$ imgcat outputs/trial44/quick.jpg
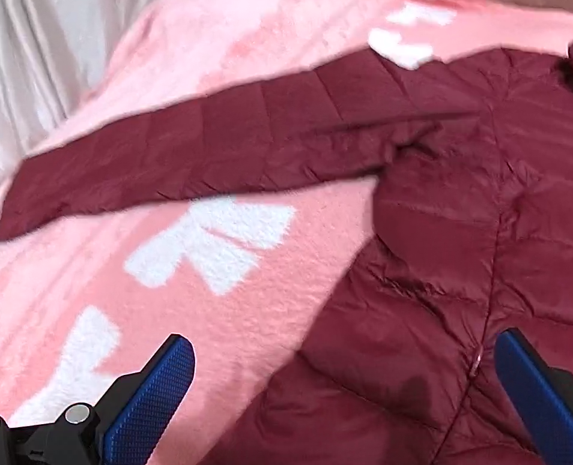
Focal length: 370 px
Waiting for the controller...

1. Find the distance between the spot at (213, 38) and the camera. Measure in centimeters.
Roughly 42.7 centimeters from the viewpoint.
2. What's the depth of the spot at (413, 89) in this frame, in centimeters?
Approximately 29.0 centimeters.
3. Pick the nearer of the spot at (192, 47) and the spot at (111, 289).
The spot at (111, 289), I think.
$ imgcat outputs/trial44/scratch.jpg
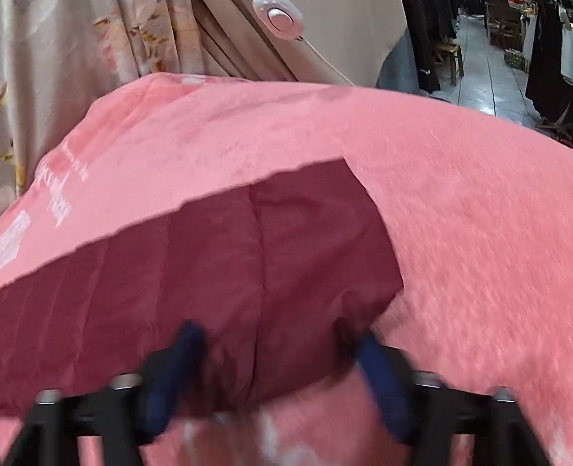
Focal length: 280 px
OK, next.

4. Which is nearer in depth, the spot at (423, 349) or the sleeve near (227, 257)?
Looks like the spot at (423, 349).
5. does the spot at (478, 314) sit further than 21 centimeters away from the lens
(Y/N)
N
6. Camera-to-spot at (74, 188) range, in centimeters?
Approximately 31.3 centimeters.
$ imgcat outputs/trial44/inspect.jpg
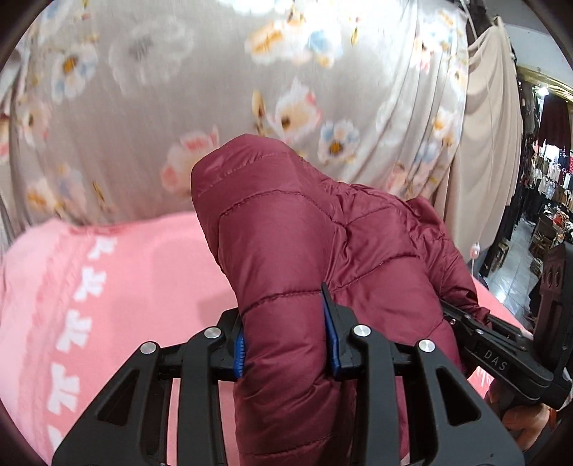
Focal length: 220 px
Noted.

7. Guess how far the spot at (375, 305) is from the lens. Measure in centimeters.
Its depth is about 11.7 centimeters.
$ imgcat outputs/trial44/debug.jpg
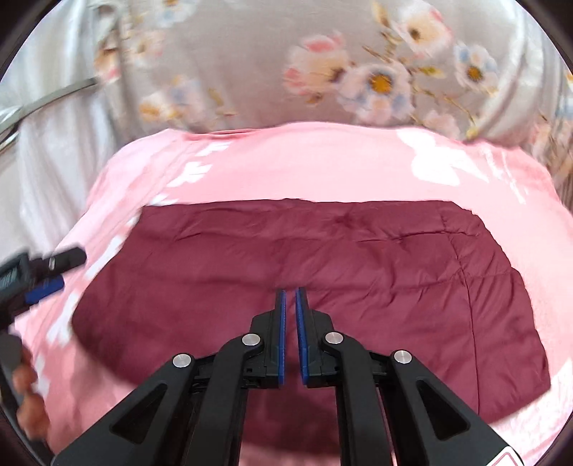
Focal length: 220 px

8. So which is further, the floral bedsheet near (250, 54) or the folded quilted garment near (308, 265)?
It would be the floral bedsheet.
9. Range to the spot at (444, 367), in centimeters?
The spot at (444, 367) sits about 11.7 centimeters away.
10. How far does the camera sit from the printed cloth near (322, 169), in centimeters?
Around 42.1 centimeters.
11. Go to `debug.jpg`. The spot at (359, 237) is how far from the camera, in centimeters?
About 21.3 centimeters.
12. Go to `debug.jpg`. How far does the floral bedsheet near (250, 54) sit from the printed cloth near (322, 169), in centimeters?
Looks like 38.1 centimeters.
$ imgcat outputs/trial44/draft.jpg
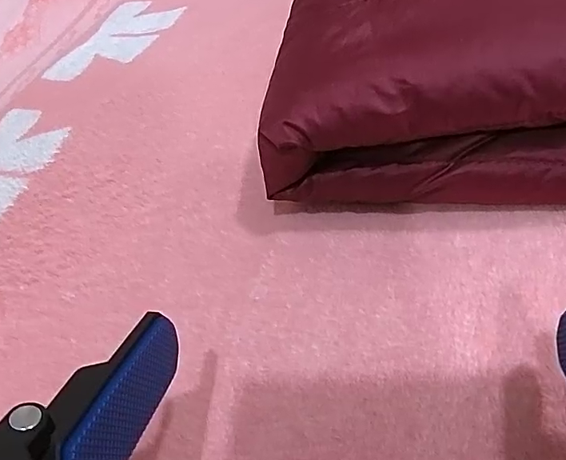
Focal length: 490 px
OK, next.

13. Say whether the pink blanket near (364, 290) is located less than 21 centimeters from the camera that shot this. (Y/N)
Y
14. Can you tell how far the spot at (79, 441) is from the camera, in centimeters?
I'd estimate 7.3 centimeters.
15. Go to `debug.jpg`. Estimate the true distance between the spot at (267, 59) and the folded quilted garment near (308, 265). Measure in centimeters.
Straight line: 54.7 centimeters.
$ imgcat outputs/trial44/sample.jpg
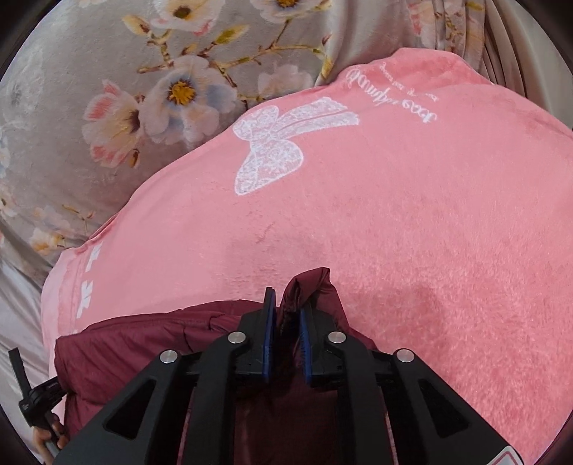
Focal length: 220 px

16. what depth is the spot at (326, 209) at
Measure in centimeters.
It's 20.6 centimeters away.
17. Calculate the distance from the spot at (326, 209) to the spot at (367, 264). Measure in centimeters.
Approximately 7.3 centimeters.
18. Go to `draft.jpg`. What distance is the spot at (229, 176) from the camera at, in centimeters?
The depth is 20.8 centimeters.
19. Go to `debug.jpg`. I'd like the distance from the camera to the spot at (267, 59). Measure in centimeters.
42.9 centimeters or so.
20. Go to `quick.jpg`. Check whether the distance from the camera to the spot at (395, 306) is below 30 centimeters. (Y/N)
Y
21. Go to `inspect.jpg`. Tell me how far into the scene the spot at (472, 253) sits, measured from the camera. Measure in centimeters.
48.6 centimeters.
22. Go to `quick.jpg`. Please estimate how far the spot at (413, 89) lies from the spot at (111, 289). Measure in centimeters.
My estimate is 28.6 centimeters.
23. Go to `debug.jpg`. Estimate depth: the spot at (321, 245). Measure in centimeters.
It's about 21.0 centimeters away.
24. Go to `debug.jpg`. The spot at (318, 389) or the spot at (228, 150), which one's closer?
Looks like the spot at (318, 389).
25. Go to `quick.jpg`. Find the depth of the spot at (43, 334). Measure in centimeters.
About 20.9 centimeters from the camera.
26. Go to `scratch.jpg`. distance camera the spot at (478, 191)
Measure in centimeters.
Close to 13.4 centimeters.
